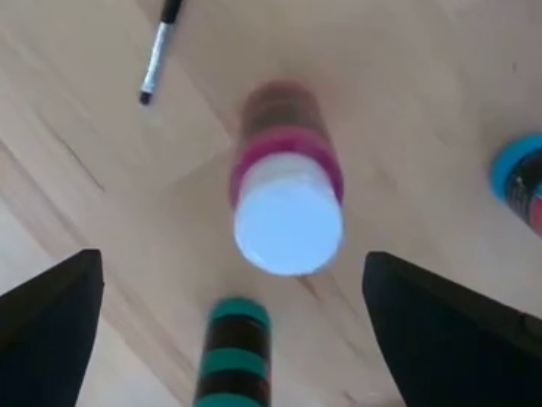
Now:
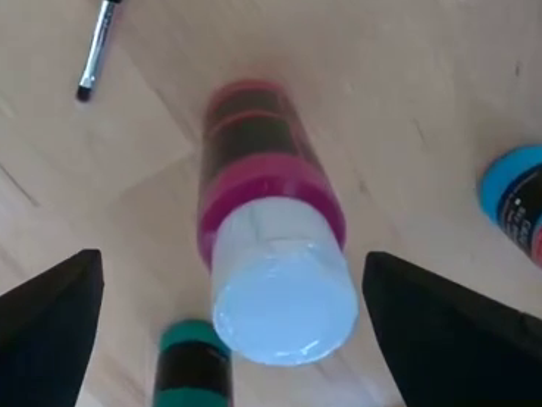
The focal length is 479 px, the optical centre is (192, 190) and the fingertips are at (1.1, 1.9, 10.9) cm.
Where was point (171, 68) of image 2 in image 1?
[214, 75]
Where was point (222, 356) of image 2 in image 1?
[262, 326]
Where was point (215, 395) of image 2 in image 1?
[254, 356]
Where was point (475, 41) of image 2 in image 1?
[474, 44]
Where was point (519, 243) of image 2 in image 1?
[521, 215]
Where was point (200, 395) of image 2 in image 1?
[241, 354]
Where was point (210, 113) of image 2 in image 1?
[246, 112]
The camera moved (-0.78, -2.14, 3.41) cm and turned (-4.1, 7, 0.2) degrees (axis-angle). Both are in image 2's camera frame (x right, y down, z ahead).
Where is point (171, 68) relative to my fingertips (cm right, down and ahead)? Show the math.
Same point in image 1: (214, 75)
Lens distortion: small
Without the rotation = (214, 75) rotated by (4.1, -7, -0.2) degrees = (155, 38)
Shift in y = 38 - 68 = -30 px
Pixels from centre = 38 - 190 = -152 px
Depth = (focal length * move down - pixels from centre * move ahead) / shift = (479 * (-2.14) - (-152) * 3.41) / (-30) = (-1025.06 - (-518.32)) / (-30) = -506.74 / (-30) = 16.9 cm
Right of the camera = (x - centre x) * depth / focal length = (171 - 192) * 16.9 / 479 = -0.7 cm
Down from the camera = (y - centre y) * depth / focal length = (68 - 190) * 16.9 / 479 = -4.3 cm
Offset = (right, down, depth) - fingertips = (-0.7, -4.3, 16.9) - (1.1, 1.9, 10.9) = (-1.8, -6.2, 6.0) cm
Would closing now pinch that exact spot? no
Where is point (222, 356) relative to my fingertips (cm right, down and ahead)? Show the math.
Same point in image 1: (262, 326)
Lens distortion: small
Without the rotation = (262, 326) rotated by (4.1, -7, -0.2) degrees = (203, 288)
Shift in y = 288 - 356 = -68 px
Pixels from centre = 288 - 190 = 98 px
Depth = (focal length * move down - pixels from centre * move ahead) / shift = (479 * (-2.14) - 98 * 3.41) / (-68) = (-1025.06 - 334.18) / (-68) = -1359.24 / (-68) = 20.0 cm
Right of the camera = (x - centre x) * depth / focal length = (222 - 192) * 20.0 / 479 = 1.3 cm
Down from the camera = (y - centre y) * depth / focal length = (356 - 190) * 20.0 / 479 = 6.9 cm
Offset = (right, down, depth) - fingertips = (1.3, 6.9, 20.0) - (1.1, 1.9, 10.9) = (0.2, 5.0, 9.1) cm
Would closing now pinch that exact spot? no
